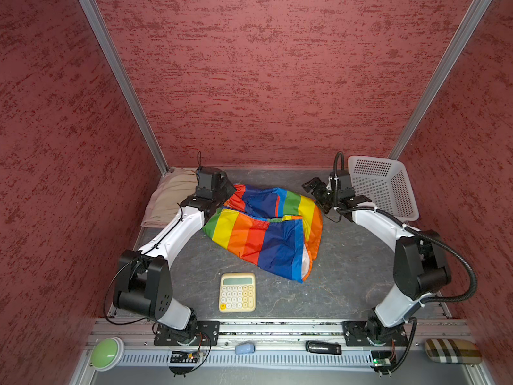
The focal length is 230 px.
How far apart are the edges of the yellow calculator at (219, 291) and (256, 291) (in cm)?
13.0
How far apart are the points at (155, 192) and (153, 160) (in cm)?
19.6
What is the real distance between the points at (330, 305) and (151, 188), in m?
0.924
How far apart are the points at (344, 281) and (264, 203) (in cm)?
43.0
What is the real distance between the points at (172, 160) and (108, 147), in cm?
42.6
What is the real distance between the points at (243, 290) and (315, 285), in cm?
26.3
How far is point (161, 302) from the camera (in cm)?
45.6
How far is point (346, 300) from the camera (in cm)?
82.8
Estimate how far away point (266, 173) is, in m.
1.240
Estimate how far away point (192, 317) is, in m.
0.671
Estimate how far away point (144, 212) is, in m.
1.032
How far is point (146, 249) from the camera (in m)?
0.469
